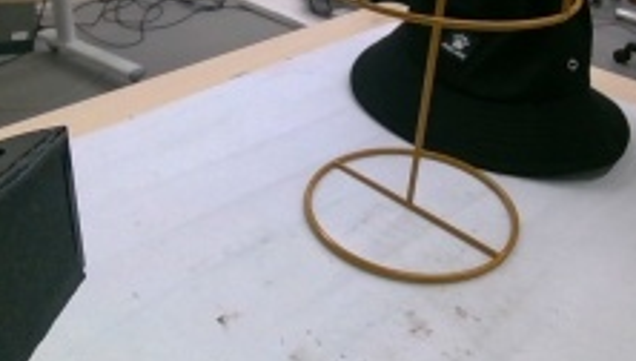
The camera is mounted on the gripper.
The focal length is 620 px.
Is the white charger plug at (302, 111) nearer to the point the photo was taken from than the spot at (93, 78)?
Not in frame.
Quick one: the spot at (118, 95) or the spot at (508, 181), which is farther out from the camera?
The spot at (118, 95).
distance from the spot at (179, 345) to the stand at (428, 95)? Use cm.
22.6 cm.
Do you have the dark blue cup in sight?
Nope.
Looking at this photo, what's the depth of the hat at (508, 95)? Use cm.
55.0 cm.
how far behind the spot at (382, 299), depth-wise, is the spot at (634, 161)? Use cm.
15.4 cm.
